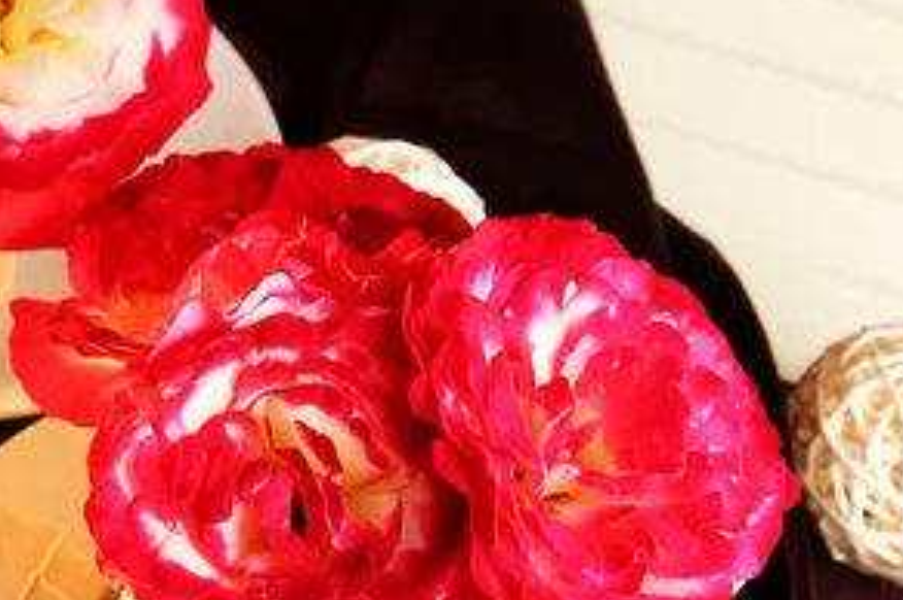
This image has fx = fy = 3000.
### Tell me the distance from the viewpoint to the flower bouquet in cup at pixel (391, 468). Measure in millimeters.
~498 mm

